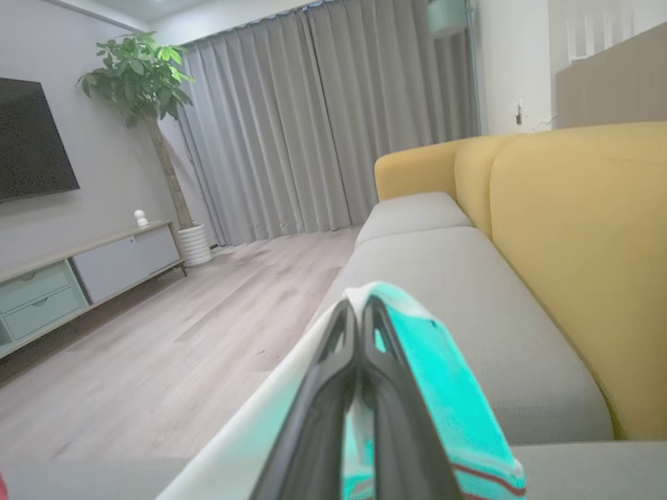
**Question:** Depth of the TV cabinet seen at column 43, row 288 from the viewer, in meters?
**Answer:** 2.0

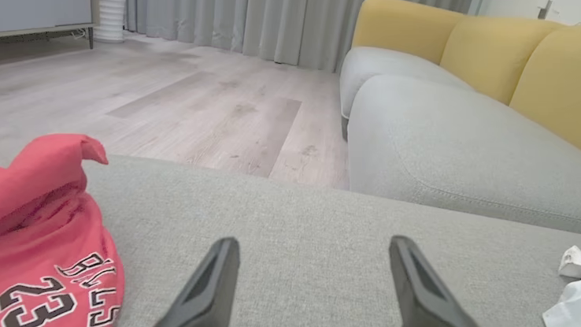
**Question:** Depth of the wooden floor seen at column 162, row 98 from the viewer, in meters?
**Answer:** 2.0

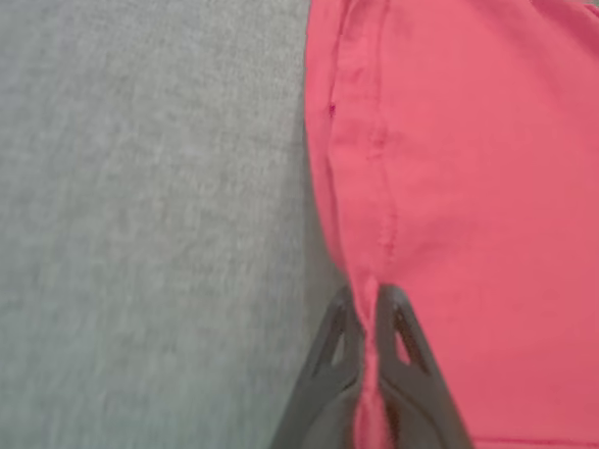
**Question:** Depth of the point at column 230, row 404 from the viewer, in meters?
**Answer:** 0.1

